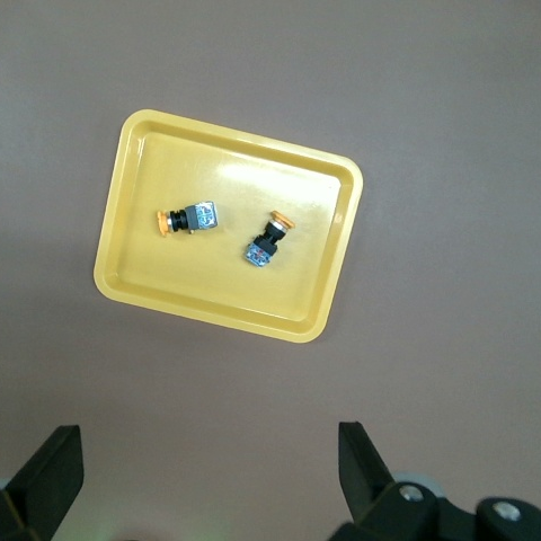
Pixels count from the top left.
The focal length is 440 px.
**Question:** Please tell me the depth of the yellow tray as seen from the camera. In cm, please.
**Answer:** 61.1

**Question:** I'm about to grab the yellow tray. How wide is it (cm)?
**Answer:** 33.0

